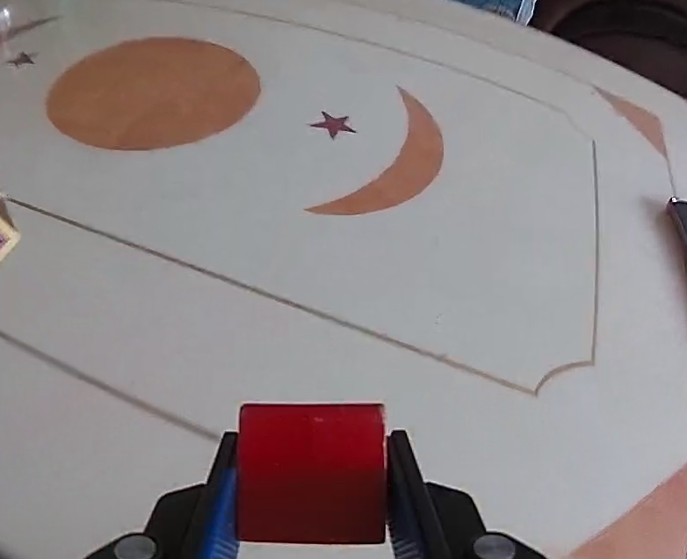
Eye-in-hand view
closer to camera: the spot at (668,403) or the spot at (47,119)?
It looks like the spot at (668,403) is nearer.

dist the spot at (434,347) to the spot at (241,160)? Give it in centimetres.
Somewhere around 21.1 centimeters.

Locate the small red box with one point. If something is missing from the image, reply "skip".
(310,473)

